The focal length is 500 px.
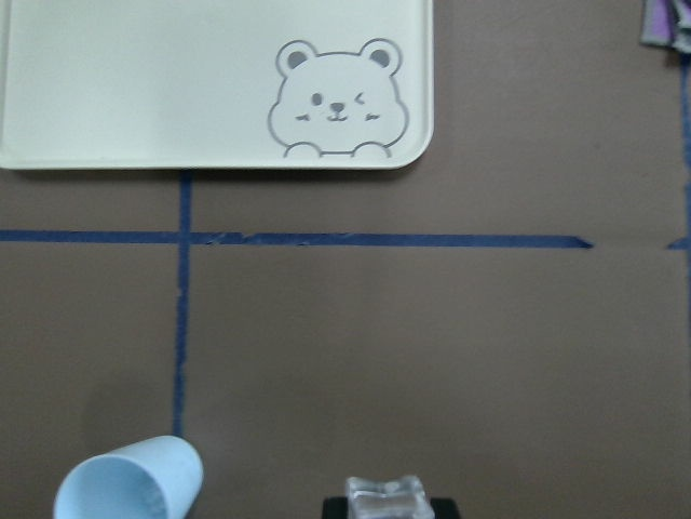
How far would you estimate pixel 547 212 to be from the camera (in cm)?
38.7

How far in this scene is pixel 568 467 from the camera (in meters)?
0.372

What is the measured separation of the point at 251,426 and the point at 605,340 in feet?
0.919

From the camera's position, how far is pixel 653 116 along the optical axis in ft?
1.263

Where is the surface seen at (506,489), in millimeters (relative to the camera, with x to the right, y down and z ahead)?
(120, 174, 375)

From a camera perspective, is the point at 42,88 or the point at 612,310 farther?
the point at 42,88

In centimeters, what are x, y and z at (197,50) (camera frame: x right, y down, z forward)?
(-12.6, -17.4, 41.9)

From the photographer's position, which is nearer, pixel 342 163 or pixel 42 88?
pixel 342 163

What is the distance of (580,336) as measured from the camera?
0.378 m

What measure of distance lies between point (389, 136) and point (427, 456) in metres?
0.251

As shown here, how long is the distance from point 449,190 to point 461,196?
0.033ft

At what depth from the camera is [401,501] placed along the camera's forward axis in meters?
0.146

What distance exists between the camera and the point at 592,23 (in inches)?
15.52

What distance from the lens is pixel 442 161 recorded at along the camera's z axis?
1.300 ft

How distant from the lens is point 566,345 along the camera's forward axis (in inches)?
14.91

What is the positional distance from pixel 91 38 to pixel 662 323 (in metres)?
0.518

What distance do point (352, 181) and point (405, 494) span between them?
0.929 feet

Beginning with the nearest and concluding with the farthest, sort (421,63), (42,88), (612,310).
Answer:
(612,310)
(421,63)
(42,88)

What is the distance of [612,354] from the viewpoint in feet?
1.231

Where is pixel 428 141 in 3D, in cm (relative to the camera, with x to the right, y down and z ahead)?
(6.3, -9.1, 38.8)

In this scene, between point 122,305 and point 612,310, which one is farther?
point 122,305

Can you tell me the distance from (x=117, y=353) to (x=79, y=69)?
0.797 feet

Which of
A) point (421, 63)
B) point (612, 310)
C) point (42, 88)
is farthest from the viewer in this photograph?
point (42, 88)
